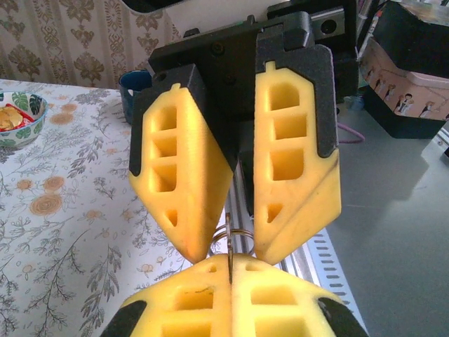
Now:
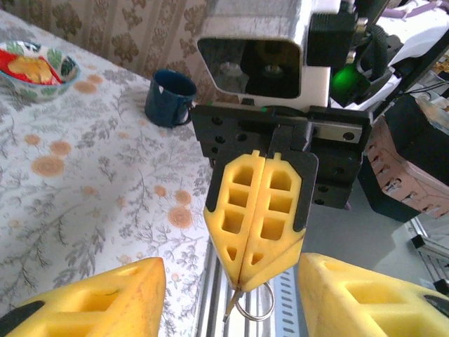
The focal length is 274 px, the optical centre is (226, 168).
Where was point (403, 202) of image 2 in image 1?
[421, 117]
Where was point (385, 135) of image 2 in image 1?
[380, 54]
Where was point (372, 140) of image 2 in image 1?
[369, 64]
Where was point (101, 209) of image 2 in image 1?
[109, 228]
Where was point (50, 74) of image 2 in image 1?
[20, 117]
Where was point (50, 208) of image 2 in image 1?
[59, 243]
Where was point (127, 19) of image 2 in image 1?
[79, 38]
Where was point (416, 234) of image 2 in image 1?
[447, 145]
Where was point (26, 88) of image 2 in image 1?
[1, 138]
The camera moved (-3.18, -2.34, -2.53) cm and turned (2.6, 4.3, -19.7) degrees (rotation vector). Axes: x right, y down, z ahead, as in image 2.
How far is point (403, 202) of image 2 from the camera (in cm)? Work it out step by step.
Match in image 1: (421, 117)
Lens distortion: small
Corrected for the turn = (421, 117) rotated by (-2.6, -4.3, 19.7) degrees = (395, 193)
Shift in y = 193 - 202 = -9 px, too small to triangulate
Estimated depth ≈ 64.8 cm
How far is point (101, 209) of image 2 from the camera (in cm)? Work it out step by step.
Match in image 1: (109, 228)
Lens distortion: small
Corrected for the turn = (109, 228) rotated by (-2.6, -4.3, 19.7) degrees = (67, 195)
Shift in x = 67 - 101 = -34 px
Pixels from centre = 67 - 226 = -159 px
Depth = (focal length · move right - pixels from centre · move ahead) / shift = (274 · (-3.18) - (-159) · (-2.53)) / (-34) = (-871.32 - 402.27) / (-34) = -1273.59 / (-34) = 37.5 cm
